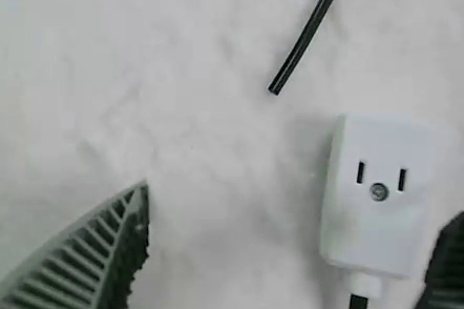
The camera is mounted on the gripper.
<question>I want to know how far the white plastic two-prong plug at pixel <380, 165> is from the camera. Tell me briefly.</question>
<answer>The white plastic two-prong plug at pixel <380, 165> is at a depth of 13.9 cm.</answer>
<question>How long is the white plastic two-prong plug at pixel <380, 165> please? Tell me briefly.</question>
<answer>The length of the white plastic two-prong plug at pixel <380, 165> is about 5.1 cm.</answer>
